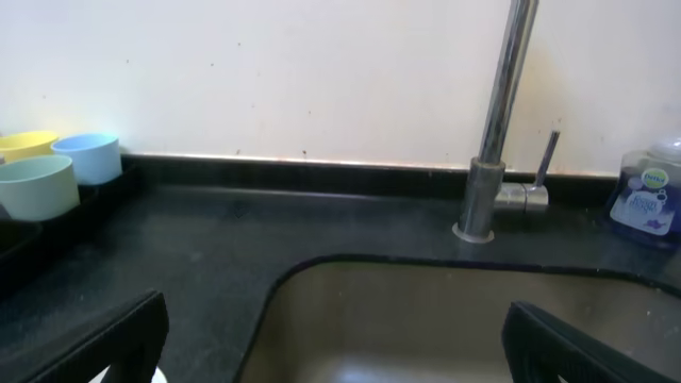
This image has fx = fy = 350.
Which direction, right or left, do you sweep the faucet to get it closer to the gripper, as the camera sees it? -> Left.
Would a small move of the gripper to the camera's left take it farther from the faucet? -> Yes.
